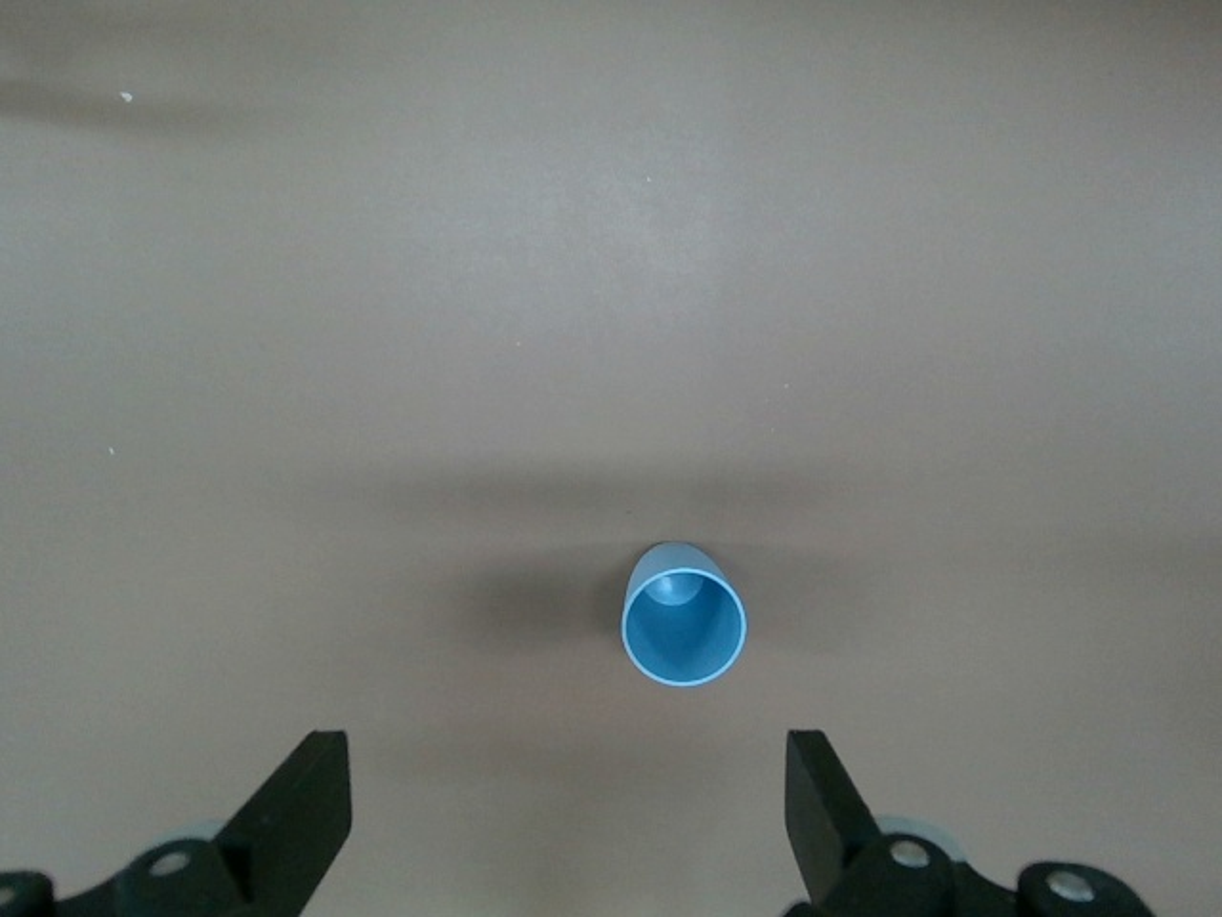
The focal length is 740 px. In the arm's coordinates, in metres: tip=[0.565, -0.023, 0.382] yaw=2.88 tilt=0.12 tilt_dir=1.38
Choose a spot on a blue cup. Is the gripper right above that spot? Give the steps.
Blue cup: at (684, 619)
Where the gripper would land: (598, 442)
Gap right in the picture ≈ 0.062 m
Gap up in the picture ≈ -0.134 m
Picture right, in the arm's axes = (cos(yaw), sin(yaw)) = (cos(2.88), sin(2.88)) = (-0.966, 0.259)
Picture up, in the arm's axes = (-sin(yaw), cos(yaw)) = (-0.259, -0.966)
Move = gap right × picture right + gap up × picture up = 0.062 × (-0.966, 0.259) + (-0.134) × (-0.259, -0.966) = (-0.025, 0.146) m
Target = tip + move = (0.565, -0.023) + (-0.025, 0.146) = (0.540, 0.123) m
Distance to move = √((-0.025)² + 0.146²) = 0.148 m
Lined up (within 0.02 m)? 0.148 ≥ 0.02, so no
